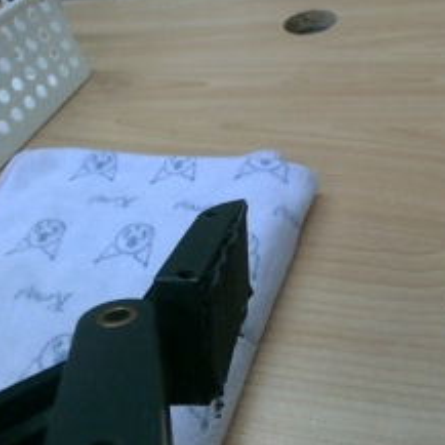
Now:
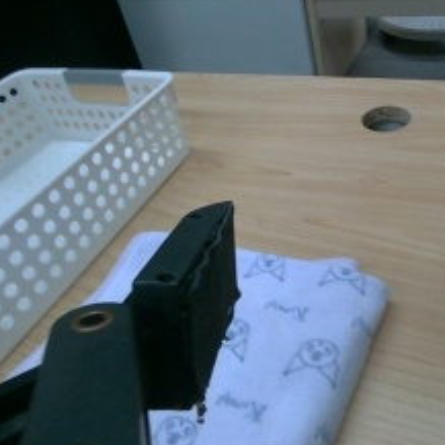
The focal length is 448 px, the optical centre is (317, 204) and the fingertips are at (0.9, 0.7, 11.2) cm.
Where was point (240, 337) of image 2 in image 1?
[144, 241]
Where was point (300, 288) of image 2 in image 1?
[214, 184]
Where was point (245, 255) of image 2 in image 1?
[151, 161]
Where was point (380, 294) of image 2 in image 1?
[305, 181]
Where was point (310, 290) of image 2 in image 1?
[225, 184]
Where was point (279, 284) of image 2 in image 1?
[190, 183]
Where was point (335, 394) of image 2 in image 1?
[257, 287]
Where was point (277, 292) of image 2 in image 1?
[188, 191]
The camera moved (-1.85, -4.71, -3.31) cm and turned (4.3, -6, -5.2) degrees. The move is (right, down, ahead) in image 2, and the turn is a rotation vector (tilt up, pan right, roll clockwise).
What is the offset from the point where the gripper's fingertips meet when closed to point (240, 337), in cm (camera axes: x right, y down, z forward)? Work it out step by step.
Same point in image 1: (144, 241)
Lens distortion: small
Without the rotation = (144, 241) rotated by (-4.3, 6, 5.2) degrees = (191, 260)
Shift in y = 260 - 337 = -77 px
Pixels from centre = 260 - 204 = 56 px
Depth = (focal length * move down - pixels from centre * move ahead) / shift = (448 * (-4.71) - 56 * (-3.31)) / (-77) = (-2110.08 - (-185.36)) / (-77) = -1924.72 / (-77) = 25.0 cm
Right of the camera = (x - centre x) * depth / focal length = (240 - 317) * 25.0 / 448 = -4.3 cm
Down from the camera = (y - centre y) * depth / focal length = (337 - 204) * 25.0 / 448 = 7.4 cm
Offset = (right, down, depth) - fingertips = (-4.3, 7.4, 25.0) - (0.9, 0.7, 11.2) = (-5.2, 6.7, 13.8) cm
Is that point where the fingertips would close? no
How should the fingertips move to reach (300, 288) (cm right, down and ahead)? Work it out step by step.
Same point in image 1: (214, 184)
Lens distortion: small
Without the rotation = (214, 184) rotated by (-4.3, 6, 5.2) degrees = (263, 211)
Shift in y = 211 - 288 = -77 px
Pixels from centre = 211 - 204 = 7 px
Depth = (focal length * move down - pixels from centre * move ahead) / shift = (448 * (-4.71) - 7 * (-3.31)) / (-77) = (-2110.08 - (-23.17)) / (-77) = -2086.91 / (-77) = 27.1 cm
Right of the camera = (x - centre x) * depth / focal length = (300 - 317) * 27.1 / 448 = -1.0 cm
Down from the camera = (y - centre y) * depth / focal length = (288 - 204) * 27.1 / 448 = 5.1 cm
Offset = (right, down, depth) - fingertips = (-1.0, 5.1, 27.1) - (0.9, 0.7, 11.2) = (-1.9, 4.4, 15.9) cm
Is that point where the fingertips would close? no
